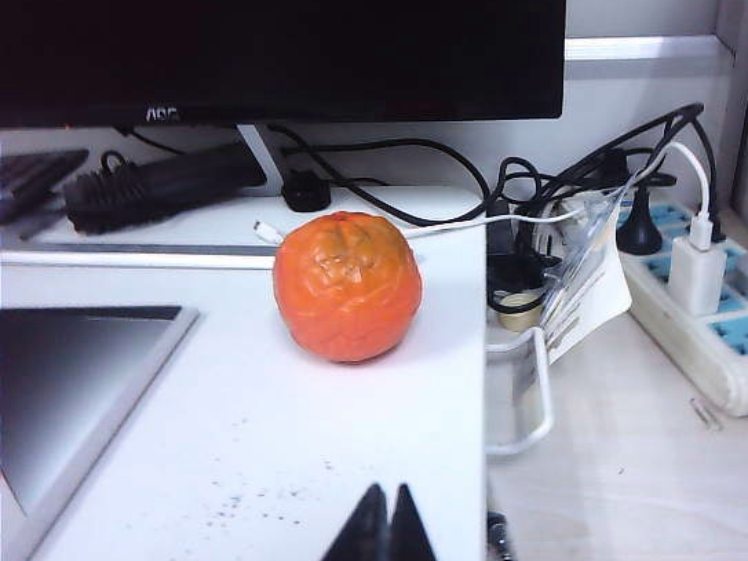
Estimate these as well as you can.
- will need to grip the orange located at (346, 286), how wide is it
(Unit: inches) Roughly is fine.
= 3
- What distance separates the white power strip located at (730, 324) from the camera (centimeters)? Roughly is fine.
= 38
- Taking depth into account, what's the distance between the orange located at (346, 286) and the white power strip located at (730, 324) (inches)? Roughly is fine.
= 9
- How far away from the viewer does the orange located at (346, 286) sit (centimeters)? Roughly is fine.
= 29
